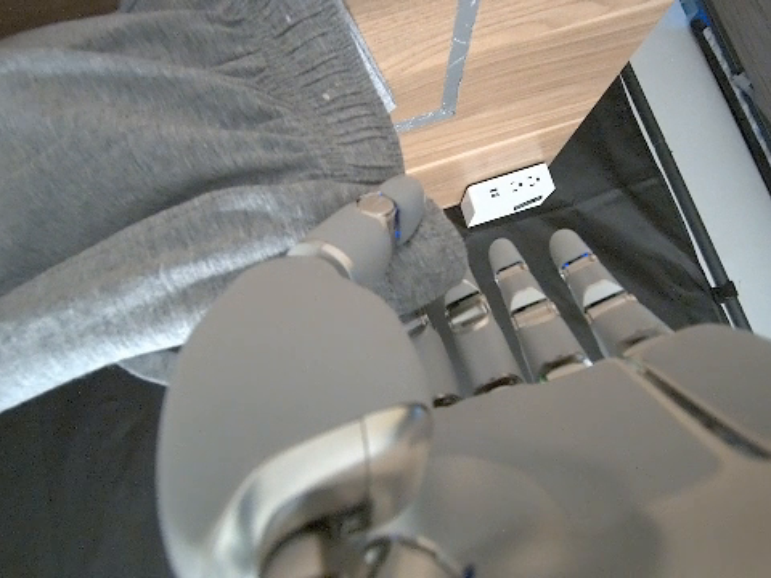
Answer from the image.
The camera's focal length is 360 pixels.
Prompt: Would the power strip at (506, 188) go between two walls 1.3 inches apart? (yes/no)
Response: no

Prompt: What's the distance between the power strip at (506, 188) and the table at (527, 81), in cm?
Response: 20.7

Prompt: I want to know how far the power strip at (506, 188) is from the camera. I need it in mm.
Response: 579

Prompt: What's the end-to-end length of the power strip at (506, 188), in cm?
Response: 15.1

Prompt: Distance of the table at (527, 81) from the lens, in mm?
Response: 380

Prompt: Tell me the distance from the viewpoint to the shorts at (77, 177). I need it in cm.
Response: 13.1

